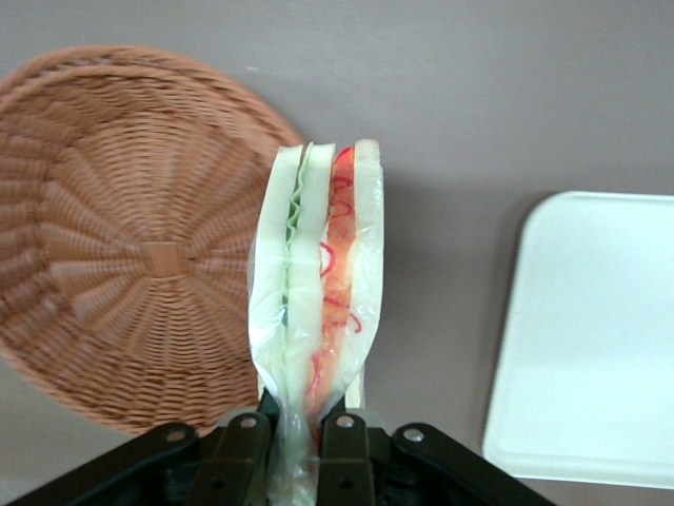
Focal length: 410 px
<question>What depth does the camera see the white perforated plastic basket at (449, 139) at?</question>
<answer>No white perforated plastic basket visible</answer>
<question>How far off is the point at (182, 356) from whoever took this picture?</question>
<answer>35.4cm</answer>
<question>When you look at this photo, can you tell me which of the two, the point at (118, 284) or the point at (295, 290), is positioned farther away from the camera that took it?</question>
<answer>The point at (118, 284)</answer>
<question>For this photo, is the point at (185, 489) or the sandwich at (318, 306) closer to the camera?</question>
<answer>The point at (185, 489)</answer>
